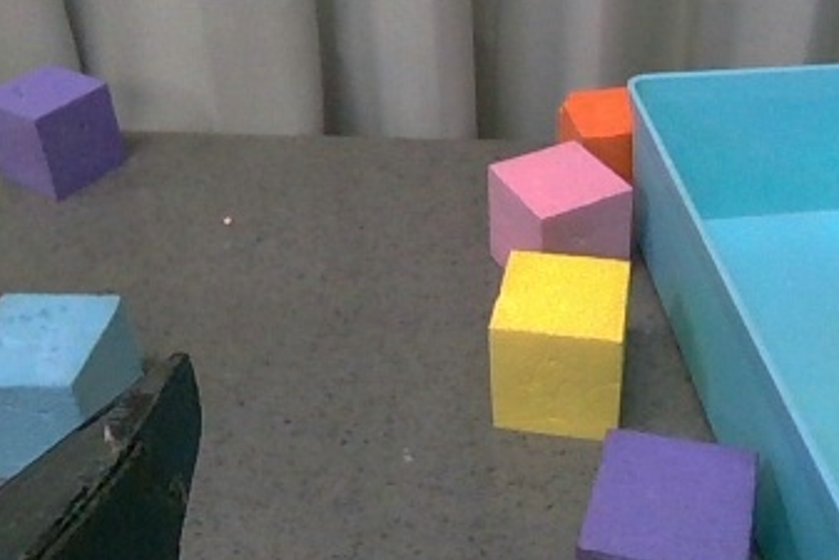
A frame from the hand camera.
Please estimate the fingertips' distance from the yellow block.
roughly 0.332 m
